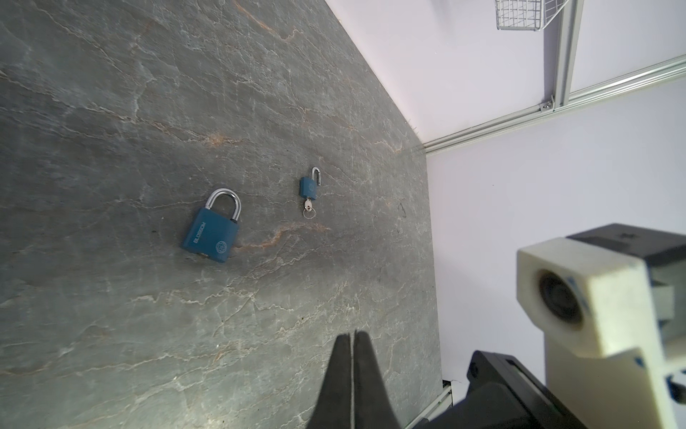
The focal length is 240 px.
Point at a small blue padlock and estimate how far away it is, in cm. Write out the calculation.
Pixel: (213, 231)
Opposite edges: (203, 254), (227, 188)
Span in pixels = √((227 - 203)² + (254 - 188)²) = 70 px
Real span ≈ 6.4 cm
Distance from the camera = focal length × real span / span in pixels = 240 × 6.4 / 70 = 21.9 cm
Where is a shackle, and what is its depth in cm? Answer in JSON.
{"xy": [220, 191], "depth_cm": 22.7}
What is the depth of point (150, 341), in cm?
17.6
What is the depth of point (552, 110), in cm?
70.8
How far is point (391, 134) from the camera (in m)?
0.625
